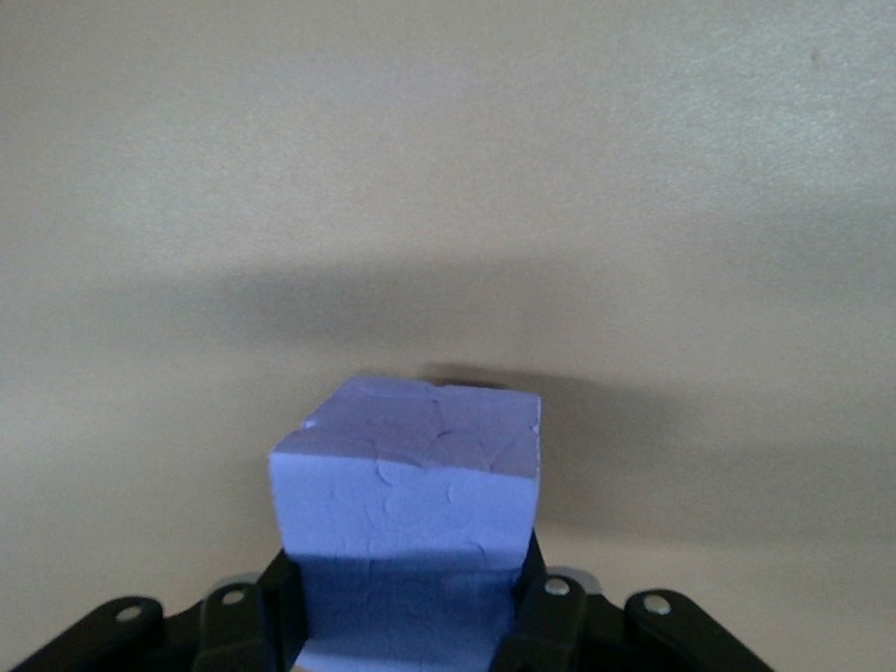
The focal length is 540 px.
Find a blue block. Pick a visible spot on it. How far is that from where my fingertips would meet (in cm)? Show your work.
Where the fingertips would meet: pixel (415, 535), depth ≈ 16.4 cm
Blue block: pixel (406, 482), depth ≈ 11.8 cm
Ahead = object depth − fingertip depth = 11.8 − 16.4 = -4.6 cm
Right of the fingertips ≈ 0.1 cm
Down from the fingertips ≈ -2.8 cm
Straight-line distance = √(ahead² + right² + down²) = √((-4.6)² + 0.1² + (-2.8)²) = 5.4 cm
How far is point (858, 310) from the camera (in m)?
0.16
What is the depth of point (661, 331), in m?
0.18
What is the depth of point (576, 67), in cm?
16.5
